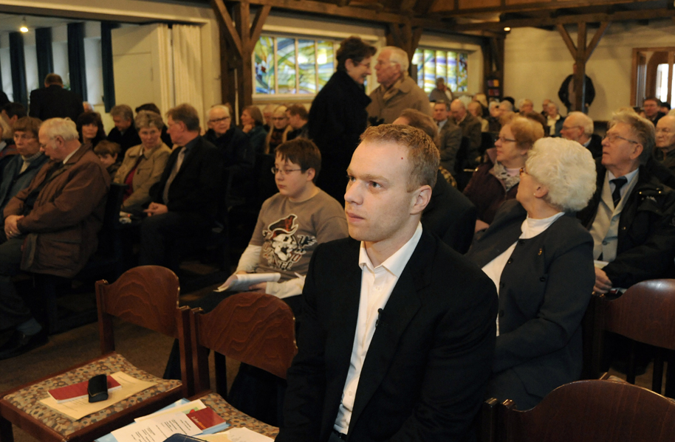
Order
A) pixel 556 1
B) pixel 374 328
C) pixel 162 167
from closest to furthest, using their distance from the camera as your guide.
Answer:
pixel 374 328, pixel 162 167, pixel 556 1

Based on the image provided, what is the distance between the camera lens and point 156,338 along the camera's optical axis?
12.8ft

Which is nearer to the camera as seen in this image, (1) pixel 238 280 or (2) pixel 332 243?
(2) pixel 332 243

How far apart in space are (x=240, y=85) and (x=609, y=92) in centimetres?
985

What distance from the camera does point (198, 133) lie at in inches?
188

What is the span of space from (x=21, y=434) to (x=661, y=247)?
301 centimetres

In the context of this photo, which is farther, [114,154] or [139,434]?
[114,154]

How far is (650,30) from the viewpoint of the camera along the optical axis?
14008 millimetres

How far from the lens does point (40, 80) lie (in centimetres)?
1253

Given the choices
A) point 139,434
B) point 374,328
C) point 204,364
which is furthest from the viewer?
point 204,364

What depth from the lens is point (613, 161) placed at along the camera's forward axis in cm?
308

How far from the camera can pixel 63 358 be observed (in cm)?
358

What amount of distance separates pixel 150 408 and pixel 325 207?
120 centimetres

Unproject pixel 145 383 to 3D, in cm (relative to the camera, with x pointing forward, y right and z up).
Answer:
(220, -67, -57)

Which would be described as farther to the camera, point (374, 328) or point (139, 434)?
point (139, 434)

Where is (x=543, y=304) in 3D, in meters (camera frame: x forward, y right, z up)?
(2.05, 0.67, -0.27)

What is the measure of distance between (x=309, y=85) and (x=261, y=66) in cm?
125

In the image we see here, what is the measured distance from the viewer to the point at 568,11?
1329 cm

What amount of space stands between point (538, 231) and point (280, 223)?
1215 mm

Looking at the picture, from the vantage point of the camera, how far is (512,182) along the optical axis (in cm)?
341

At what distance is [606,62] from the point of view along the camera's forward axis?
14704 millimetres

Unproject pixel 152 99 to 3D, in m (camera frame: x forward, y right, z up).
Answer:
(8.61, -2.54, 1.66)

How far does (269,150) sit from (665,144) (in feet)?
14.3
